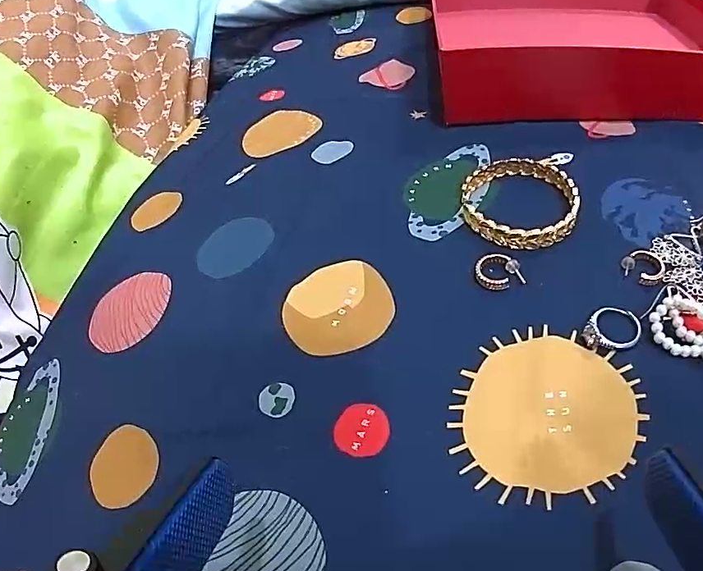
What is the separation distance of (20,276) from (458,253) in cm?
28.6

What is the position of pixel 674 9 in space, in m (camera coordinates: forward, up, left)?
(0.358, 0.274, -0.295)

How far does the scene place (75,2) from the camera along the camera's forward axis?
396mm

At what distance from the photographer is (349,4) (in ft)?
1.543

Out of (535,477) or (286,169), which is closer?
(535,477)

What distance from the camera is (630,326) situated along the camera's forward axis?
0.173 meters

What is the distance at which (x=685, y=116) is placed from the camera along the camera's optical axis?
0.251 metres

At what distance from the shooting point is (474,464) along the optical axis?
0.495 feet

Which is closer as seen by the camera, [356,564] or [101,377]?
[356,564]

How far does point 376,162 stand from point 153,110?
0.258 m

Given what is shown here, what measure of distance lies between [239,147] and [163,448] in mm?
206

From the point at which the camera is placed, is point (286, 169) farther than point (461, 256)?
Yes

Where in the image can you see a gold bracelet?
(520,210)

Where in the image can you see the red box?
(608,44)

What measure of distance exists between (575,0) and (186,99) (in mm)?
381

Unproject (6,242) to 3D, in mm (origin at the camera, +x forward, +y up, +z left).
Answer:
(284, 31, 236)

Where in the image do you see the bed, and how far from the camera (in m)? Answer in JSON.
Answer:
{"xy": [354, 233], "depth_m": 0.237}

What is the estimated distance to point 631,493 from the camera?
130mm

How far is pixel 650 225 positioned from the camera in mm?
205

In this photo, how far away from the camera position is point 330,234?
240mm
